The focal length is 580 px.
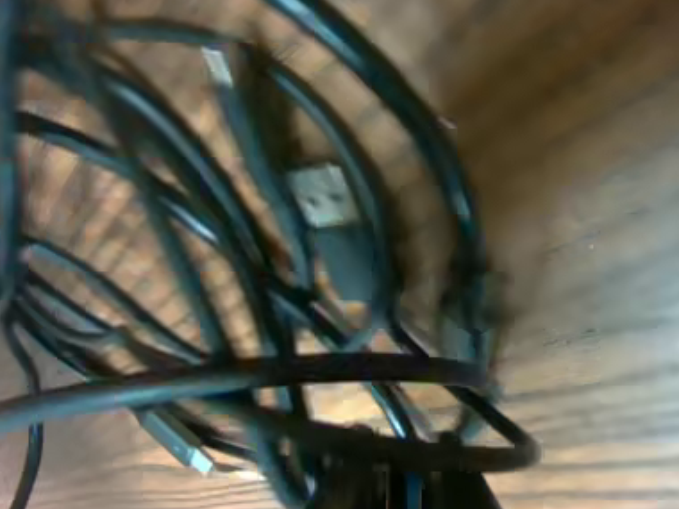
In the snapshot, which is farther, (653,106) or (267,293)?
(267,293)

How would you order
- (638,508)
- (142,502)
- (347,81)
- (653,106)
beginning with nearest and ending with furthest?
(653,106) < (347,81) < (638,508) < (142,502)

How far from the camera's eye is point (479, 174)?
101 mm

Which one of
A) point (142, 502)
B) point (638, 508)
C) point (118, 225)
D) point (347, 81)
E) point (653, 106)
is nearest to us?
point (653, 106)

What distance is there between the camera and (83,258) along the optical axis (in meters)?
0.181

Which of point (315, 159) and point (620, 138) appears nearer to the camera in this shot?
point (620, 138)

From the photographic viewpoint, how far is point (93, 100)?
134 mm

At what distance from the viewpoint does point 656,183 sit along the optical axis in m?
0.086

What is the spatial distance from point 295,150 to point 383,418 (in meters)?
0.073

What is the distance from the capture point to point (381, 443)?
0.087 m

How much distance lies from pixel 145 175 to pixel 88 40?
0.100 feet

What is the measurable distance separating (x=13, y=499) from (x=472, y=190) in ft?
1.185

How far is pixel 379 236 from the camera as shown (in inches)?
4.48

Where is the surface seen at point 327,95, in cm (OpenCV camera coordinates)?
(-0.2, -2.9, 10.8)

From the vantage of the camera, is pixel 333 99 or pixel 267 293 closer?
pixel 333 99

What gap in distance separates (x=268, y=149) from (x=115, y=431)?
0.166 metres

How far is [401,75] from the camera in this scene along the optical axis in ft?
0.324

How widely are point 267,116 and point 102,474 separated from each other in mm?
216

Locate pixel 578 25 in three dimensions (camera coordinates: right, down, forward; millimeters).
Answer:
(35, -34, 80)

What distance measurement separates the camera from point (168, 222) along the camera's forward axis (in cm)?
14.4

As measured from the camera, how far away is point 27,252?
192mm

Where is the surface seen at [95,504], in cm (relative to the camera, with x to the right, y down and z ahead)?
(-11.6, 12.0, 29.8)

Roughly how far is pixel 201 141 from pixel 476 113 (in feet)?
0.205
